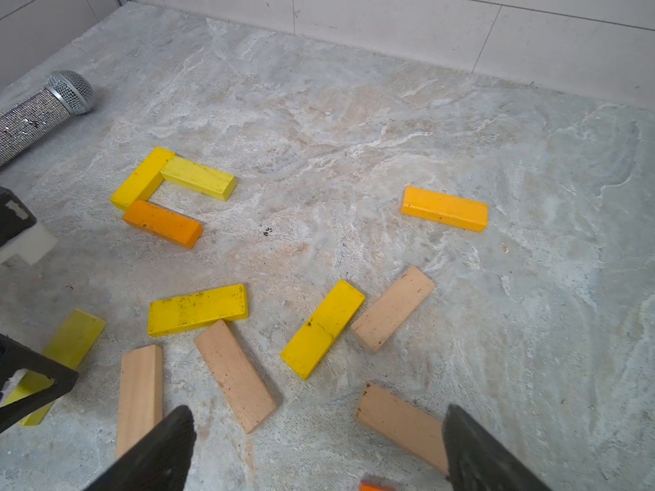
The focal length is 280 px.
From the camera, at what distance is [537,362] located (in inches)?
10.05

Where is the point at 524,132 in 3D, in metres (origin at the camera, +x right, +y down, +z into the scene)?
(0.276, -0.147, 0.412)

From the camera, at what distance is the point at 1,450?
205 millimetres

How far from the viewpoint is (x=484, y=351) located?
10.19 inches

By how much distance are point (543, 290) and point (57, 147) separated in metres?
0.639

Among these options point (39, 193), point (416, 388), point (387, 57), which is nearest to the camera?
point (416, 388)

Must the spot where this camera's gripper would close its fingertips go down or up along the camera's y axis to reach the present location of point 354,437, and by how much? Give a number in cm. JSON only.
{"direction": "down", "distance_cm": 9.1}

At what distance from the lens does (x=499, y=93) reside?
45.6 centimetres

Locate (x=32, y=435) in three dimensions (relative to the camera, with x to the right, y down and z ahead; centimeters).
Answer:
(-24.8, 14.8, 21.1)

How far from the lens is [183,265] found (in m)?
0.294

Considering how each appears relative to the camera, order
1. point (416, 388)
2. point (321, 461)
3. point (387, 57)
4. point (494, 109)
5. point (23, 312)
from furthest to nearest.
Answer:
point (387, 57)
point (494, 109)
point (23, 312)
point (416, 388)
point (321, 461)

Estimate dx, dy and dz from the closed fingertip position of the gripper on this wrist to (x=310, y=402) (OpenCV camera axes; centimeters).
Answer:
(-1.0, 7.1, 13.9)

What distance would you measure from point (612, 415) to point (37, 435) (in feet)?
1.584

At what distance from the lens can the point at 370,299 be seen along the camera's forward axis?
27.9 cm

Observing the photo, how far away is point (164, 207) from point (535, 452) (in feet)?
1.416

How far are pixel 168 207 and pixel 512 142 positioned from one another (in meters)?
0.464

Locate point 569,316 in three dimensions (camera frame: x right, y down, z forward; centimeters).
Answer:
(23.5, 6.5, 27.8)

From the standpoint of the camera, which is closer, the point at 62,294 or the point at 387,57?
the point at 62,294

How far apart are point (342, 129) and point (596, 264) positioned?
334 mm

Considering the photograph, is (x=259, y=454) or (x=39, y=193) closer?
(x=259, y=454)

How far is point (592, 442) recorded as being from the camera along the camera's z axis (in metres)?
0.226

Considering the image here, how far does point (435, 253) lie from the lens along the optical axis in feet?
1.015

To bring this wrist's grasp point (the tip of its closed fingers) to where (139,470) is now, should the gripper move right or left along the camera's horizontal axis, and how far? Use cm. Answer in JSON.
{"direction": "left", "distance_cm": 4.2}

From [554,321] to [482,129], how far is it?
0.859 feet

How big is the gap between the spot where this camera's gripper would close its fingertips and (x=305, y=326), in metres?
0.157

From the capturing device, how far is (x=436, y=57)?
19.23 inches

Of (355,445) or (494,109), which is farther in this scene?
(494,109)
